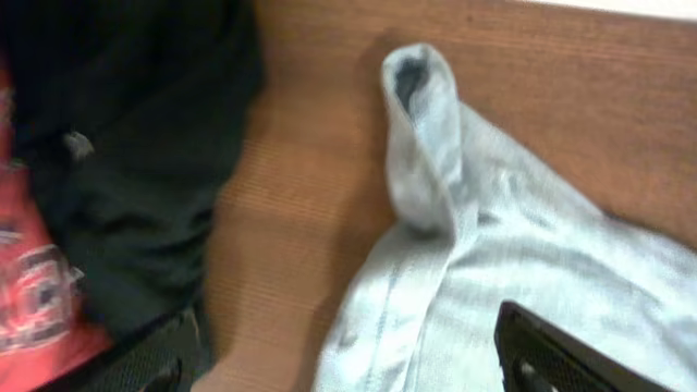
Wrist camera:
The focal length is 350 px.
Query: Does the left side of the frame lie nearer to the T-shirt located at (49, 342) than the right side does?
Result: Yes
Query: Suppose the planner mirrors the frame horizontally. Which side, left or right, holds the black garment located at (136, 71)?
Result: Right
